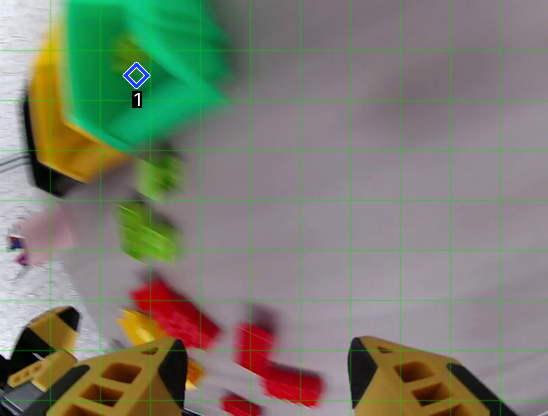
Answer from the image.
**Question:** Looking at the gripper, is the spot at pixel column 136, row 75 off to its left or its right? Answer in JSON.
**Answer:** {"value": "left"}

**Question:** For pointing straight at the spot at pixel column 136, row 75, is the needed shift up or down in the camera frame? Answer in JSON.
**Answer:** {"value": "up"}

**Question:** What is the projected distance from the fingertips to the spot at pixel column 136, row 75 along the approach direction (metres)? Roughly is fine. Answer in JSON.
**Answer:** {"value_m": 0.20}

